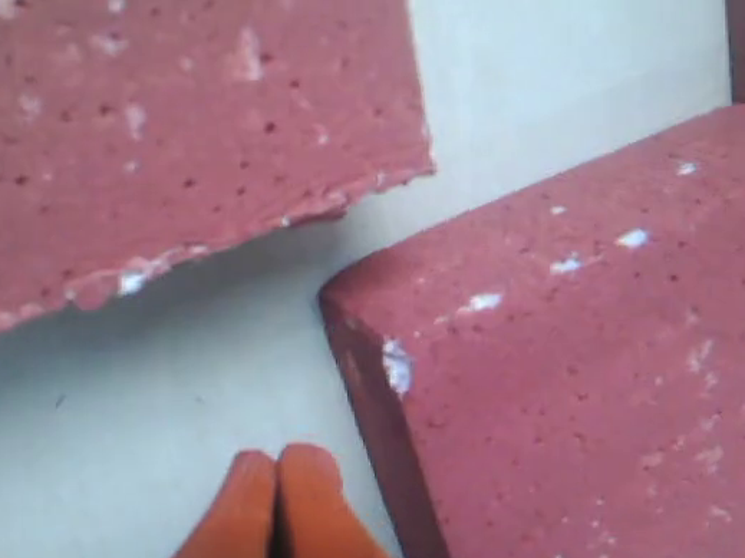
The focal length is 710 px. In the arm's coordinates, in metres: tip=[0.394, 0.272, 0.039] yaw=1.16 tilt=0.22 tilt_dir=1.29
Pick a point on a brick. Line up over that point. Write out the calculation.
Brick: pixel (539, 352)
Where the gripper would land: (229, 377)
Error right in the image ~ 0.051 m
Error up in the image ~ 0.021 m
Image right, in the arm's axes = (cos(yaw), sin(yaw)) = (cos(1.16), sin(1.16)) = (0.399, 0.917)
Image up, in the arm's axes = (-sin(yaw), cos(yaw)) = (-0.917, 0.399)
Move = error right * image right + error up * image up = 0.051 * (0.399, 0.917) + 0.021 * (-0.917, 0.399) = (0.001, 0.055) m
New position = tip + move = (0.394, 0.272) + (0.001, 0.055) = (0.395, 0.327) m
Distance to move = sqrt(0.001**2 + 0.055**2) = 0.055 m
Already lined up (within 0.02 m)? 0.055 >= 0.02, so no
